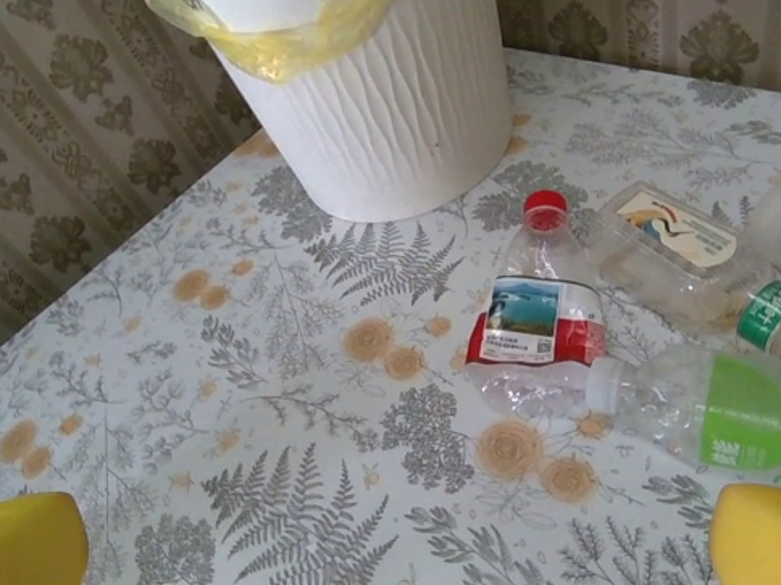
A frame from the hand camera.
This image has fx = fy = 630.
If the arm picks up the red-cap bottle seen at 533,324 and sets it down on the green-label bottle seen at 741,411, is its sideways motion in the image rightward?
Yes
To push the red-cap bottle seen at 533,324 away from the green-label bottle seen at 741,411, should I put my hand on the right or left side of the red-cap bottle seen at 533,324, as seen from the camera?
Right
